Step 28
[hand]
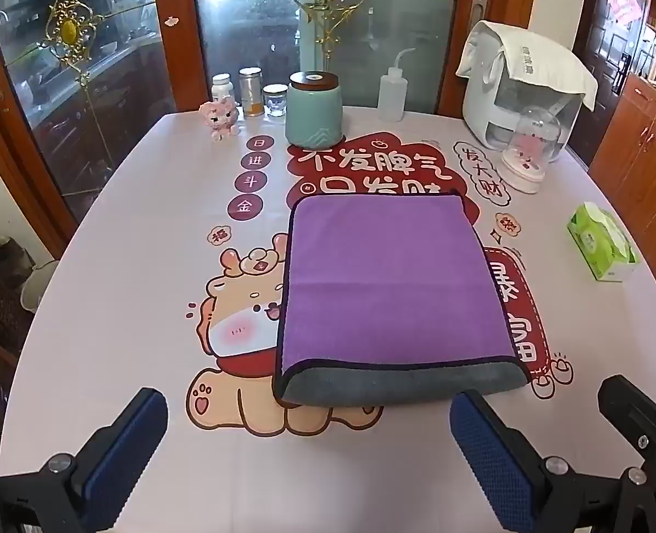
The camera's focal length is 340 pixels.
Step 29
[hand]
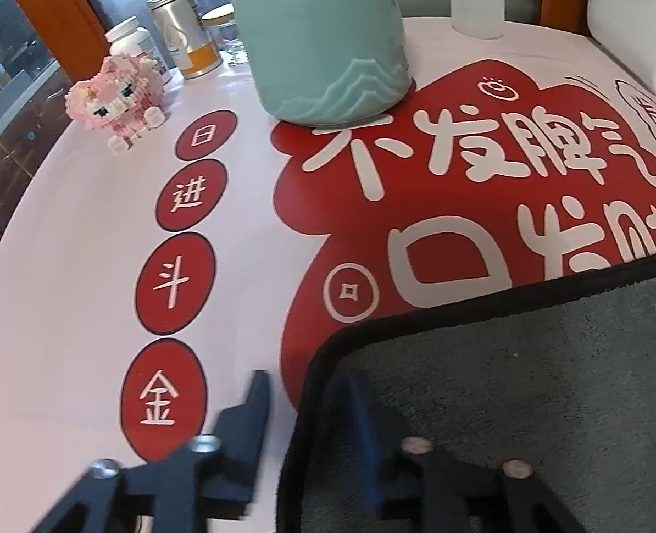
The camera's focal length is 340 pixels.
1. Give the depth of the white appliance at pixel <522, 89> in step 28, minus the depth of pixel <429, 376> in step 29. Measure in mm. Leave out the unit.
453
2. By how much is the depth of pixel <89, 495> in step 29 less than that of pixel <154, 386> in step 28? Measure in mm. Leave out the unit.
278
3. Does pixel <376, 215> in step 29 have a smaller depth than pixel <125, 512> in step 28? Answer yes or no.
Yes
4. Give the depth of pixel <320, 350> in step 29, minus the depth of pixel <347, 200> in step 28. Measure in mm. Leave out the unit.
-399
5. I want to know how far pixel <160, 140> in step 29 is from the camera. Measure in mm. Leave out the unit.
260
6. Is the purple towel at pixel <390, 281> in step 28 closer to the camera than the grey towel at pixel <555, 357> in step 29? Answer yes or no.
No
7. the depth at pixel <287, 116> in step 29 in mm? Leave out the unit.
212
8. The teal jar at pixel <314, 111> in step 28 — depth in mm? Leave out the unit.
563
